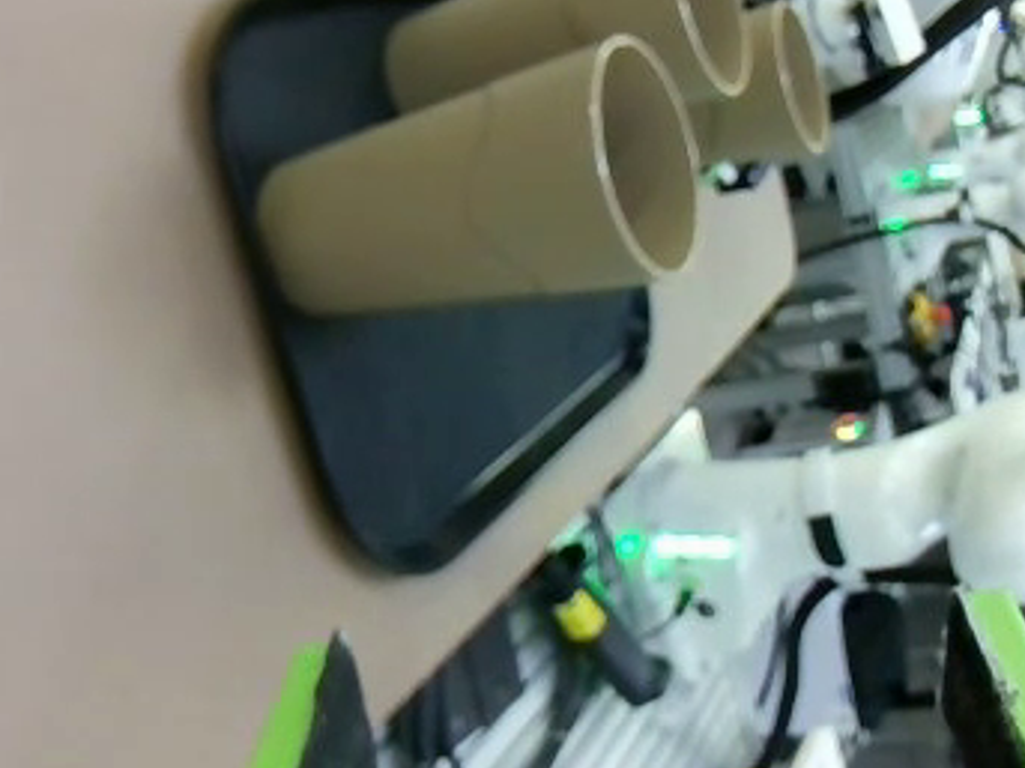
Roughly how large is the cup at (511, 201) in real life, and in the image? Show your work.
Actual size ≈ 16.9 cm
Edges: (281, 285), (692, 137)
Size in the image = √((692 - 281)² + (285 - 137)²) = 437 px
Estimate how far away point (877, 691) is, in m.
2.669
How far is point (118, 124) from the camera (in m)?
0.367
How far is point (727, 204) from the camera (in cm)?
92.1
